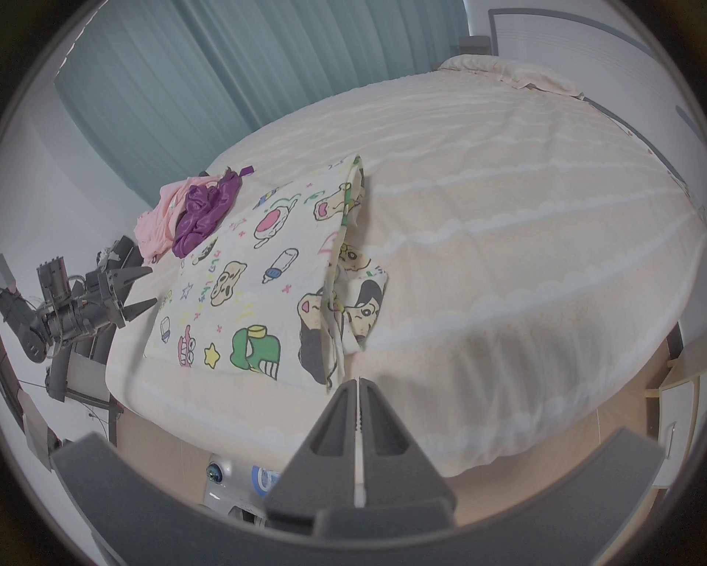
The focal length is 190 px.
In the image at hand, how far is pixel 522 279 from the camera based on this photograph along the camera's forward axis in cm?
11.1

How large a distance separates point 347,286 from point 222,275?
0.432 feet

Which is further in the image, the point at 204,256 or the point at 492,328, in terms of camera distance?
the point at 204,256

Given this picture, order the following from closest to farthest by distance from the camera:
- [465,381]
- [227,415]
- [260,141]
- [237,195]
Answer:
[465,381] → [227,415] → [237,195] → [260,141]

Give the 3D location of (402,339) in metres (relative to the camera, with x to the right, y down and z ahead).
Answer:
(0.033, 0.037, 0.123)

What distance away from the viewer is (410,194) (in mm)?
186

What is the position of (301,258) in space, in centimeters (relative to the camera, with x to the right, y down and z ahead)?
(-4.0, -1.9, 14.5)

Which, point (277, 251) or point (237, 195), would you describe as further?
point (237, 195)

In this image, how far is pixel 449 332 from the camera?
11.5 centimetres

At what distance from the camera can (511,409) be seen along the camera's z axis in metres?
0.08

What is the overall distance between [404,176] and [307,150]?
276 mm

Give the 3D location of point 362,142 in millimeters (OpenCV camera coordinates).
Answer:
(16, -252, 294)

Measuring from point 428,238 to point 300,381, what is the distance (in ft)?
0.47

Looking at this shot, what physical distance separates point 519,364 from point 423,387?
0.06 meters

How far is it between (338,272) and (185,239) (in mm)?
345

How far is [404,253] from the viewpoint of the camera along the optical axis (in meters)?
0.15

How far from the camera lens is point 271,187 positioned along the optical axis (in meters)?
0.30

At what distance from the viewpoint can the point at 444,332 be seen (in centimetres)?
11.6

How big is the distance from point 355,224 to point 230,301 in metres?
0.14

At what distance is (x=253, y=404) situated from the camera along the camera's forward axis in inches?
5.12

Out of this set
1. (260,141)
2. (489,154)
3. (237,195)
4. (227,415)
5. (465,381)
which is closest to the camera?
(465,381)

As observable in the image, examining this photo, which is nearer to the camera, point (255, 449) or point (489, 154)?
point (255, 449)

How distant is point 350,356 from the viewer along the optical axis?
0.13 meters
